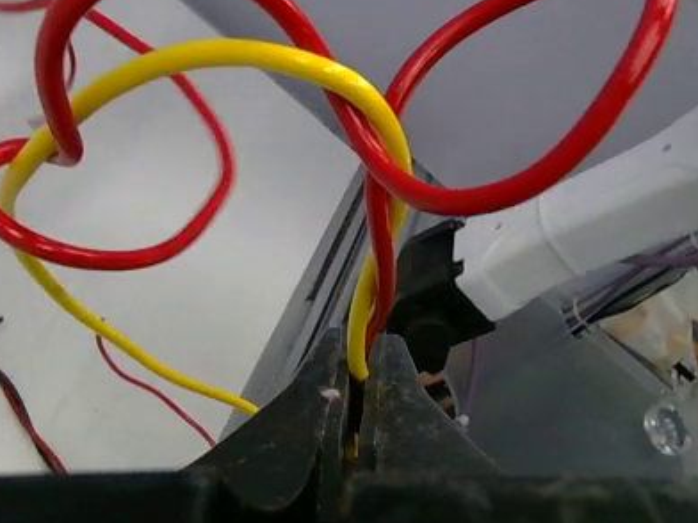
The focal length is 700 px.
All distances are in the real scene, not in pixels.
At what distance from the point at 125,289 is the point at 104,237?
0.138 feet

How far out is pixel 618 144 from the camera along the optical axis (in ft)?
2.38

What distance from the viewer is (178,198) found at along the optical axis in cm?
57.1

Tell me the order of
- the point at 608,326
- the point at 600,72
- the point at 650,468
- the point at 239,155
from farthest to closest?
the point at 608,326, the point at 650,468, the point at 600,72, the point at 239,155

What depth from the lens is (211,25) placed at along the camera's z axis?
736 millimetres

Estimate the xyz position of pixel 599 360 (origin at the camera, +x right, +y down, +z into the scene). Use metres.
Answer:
(0.317, 0.125, 0.863)

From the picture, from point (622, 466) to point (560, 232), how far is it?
456 millimetres

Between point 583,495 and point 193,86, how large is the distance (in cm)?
66.5

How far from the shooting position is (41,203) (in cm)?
49.0

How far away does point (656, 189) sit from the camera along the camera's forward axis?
1.300 feet

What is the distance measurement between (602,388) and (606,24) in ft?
1.40

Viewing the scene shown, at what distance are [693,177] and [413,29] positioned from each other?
0.41 metres

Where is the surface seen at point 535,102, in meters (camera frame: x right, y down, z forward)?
(0.199, -0.170, 0.732)

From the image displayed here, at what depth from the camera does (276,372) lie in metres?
0.54

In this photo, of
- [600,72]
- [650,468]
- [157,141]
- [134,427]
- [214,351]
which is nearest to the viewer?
[134,427]

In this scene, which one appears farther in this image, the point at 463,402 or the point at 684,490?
the point at 463,402

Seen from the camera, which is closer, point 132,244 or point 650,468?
point 132,244

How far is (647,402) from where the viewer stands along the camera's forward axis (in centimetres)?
88.1

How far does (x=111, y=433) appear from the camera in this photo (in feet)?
1.43

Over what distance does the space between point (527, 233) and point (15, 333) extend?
324 mm

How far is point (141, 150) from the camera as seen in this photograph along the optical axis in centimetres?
57.4

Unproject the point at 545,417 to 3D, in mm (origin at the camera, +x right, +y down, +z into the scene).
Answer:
(209, 165, 727)

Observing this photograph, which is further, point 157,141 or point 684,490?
point 157,141
